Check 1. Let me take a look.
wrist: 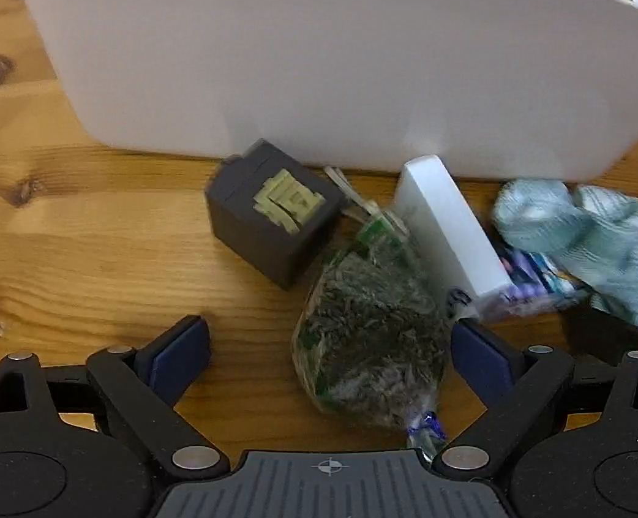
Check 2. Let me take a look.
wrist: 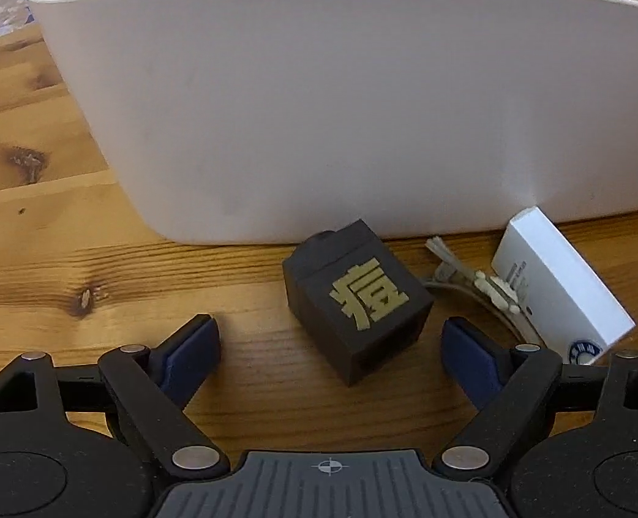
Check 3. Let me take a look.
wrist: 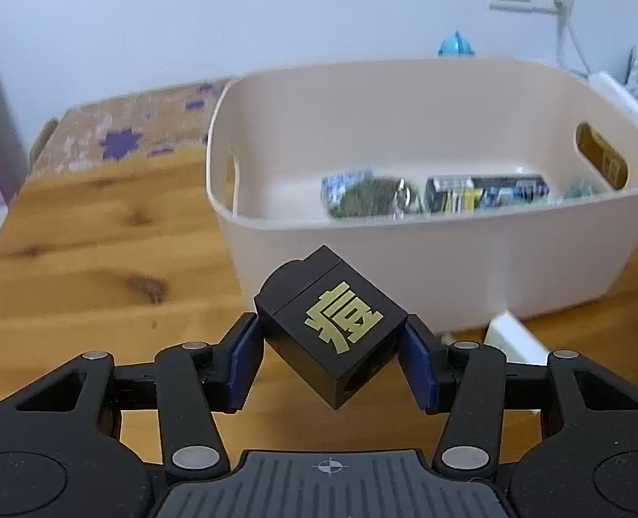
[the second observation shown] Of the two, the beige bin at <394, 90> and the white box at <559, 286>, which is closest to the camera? The beige bin at <394, 90> and the white box at <559, 286> differ in depth, and the closer of them is the beige bin.
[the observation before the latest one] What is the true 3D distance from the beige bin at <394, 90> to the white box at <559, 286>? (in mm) The beige bin at <394, 90> and the white box at <559, 286> sit about 88 mm from each other.
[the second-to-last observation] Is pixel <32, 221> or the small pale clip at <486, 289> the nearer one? Between pixel <32, 221> and the small pale clip at <486, 289>, the one more in the foreground is the small pale clip at <486, 289>.
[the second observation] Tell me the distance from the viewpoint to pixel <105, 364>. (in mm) Pixel <105, 364> sits 92 mm from the camera.
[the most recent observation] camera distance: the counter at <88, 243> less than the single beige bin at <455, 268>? no
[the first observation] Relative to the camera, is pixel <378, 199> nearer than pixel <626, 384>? no
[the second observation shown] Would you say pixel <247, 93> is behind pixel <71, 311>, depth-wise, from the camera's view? no
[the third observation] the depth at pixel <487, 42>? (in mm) Pixel <487, 42> sits 651 mm from the camera.
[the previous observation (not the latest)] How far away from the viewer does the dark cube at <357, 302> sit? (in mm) The camera sees the dark cube at <357, 302> at a depth of 138 mm.
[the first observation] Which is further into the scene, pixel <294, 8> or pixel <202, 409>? Of the pair pixel <294, 8> and pixel <202, 409>, the one farther out is pixel <202, 409>.
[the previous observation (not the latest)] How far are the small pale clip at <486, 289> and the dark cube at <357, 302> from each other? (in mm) distance from the small pale clip at <486, 289> to the dark cube at <357, 302> is roughly 48 mm
